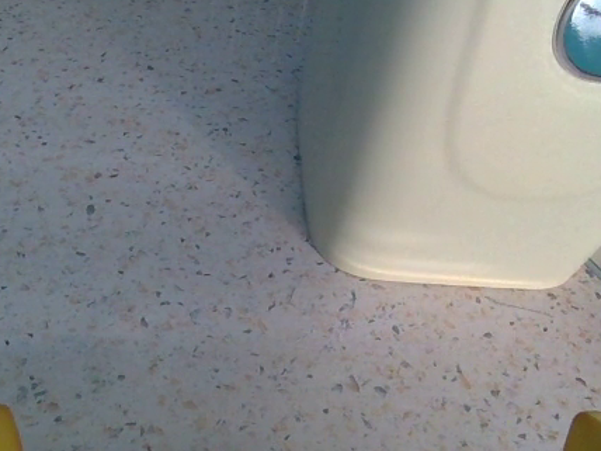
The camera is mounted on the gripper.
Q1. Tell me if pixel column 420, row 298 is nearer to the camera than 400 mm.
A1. Yes

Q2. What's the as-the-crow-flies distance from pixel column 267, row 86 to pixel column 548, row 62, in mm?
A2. 175

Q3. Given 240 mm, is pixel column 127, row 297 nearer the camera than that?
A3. Yes

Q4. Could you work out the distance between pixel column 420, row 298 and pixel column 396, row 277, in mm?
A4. 12

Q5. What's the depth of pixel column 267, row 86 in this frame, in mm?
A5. 294

